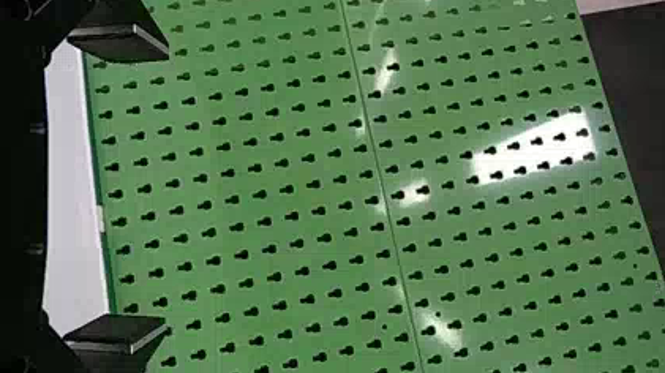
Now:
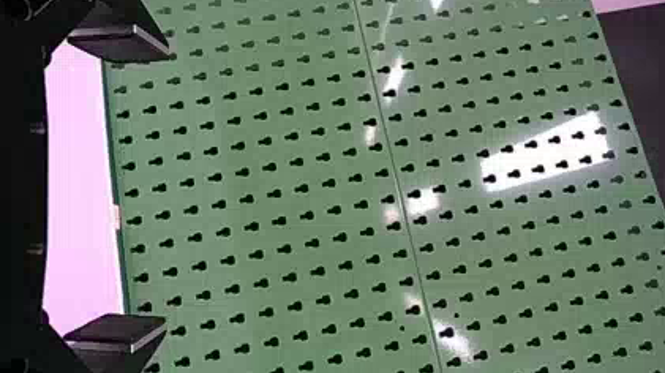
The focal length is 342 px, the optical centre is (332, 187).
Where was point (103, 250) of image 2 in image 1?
[87, 252]
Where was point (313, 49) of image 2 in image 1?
[299, 50]
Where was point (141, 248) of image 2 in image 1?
[126, 249]
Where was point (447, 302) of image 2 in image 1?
[429, 301]
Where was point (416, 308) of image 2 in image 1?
[398, 307]
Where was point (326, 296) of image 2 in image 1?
[310, 295]
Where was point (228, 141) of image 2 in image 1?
[213, 142]
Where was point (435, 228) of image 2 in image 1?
[417, 229]
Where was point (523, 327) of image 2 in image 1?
[502, 326]
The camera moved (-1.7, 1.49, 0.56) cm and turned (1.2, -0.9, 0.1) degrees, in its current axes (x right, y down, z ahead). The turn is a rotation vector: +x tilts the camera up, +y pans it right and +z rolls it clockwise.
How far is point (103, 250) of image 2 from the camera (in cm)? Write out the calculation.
Match in image 1: (87, 252)
Lens distortion: small
Without the rotation = (87, 252) rotated by (-1.2, 0.9, -0.1) degrees = (94, 259)
Disparity in x = 94 - 103 = -9 px, too small to triangulate
Depth ≈ 50.7 cm
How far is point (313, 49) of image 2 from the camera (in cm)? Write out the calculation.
Match in image 1: (299, 50)
Lens distortion: small
Without the rotation = (299, 50) rotated by (-1.2, 0.9, -0.1) degrees = (304, 58)
Disparity in x = 304 - 313 = -9 px, too small to triangulate
Depth ≈ 63.4 cm
